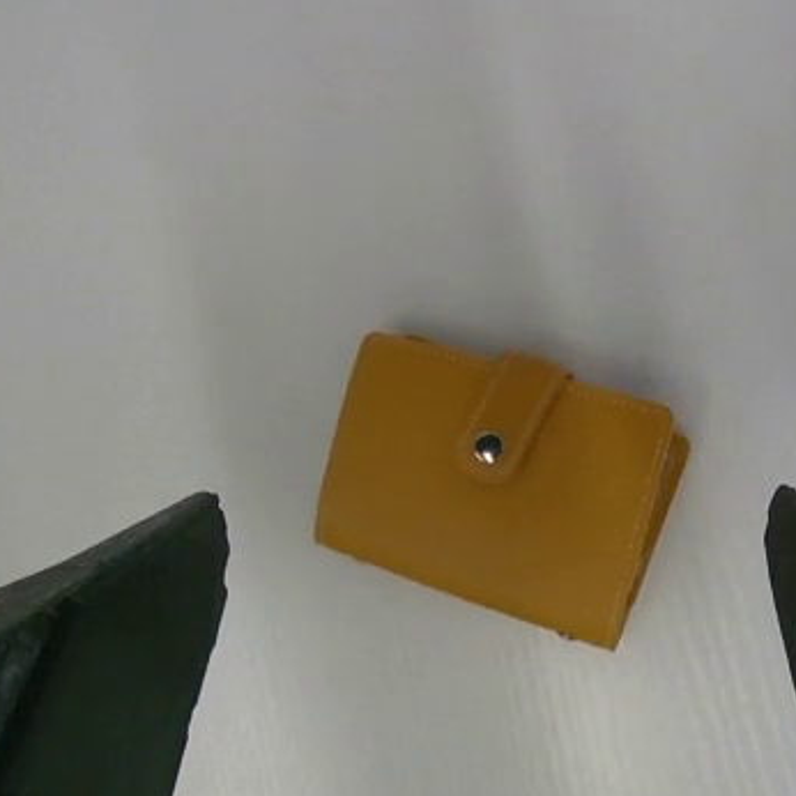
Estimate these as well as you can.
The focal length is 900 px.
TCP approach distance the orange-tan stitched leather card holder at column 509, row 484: 7.8 cm.
